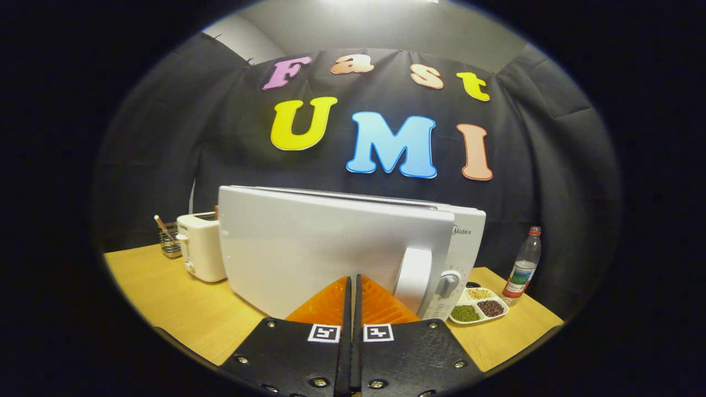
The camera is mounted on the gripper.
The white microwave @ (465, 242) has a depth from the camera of 168 mm.
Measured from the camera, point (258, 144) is 675 mm away.
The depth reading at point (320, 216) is 148 mm.
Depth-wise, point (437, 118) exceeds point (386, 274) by 491 mm.
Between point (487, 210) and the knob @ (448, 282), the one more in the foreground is the knob @ (448, 282).
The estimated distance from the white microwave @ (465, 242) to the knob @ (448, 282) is 56 mm.
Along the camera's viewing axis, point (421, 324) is 66 mm out.
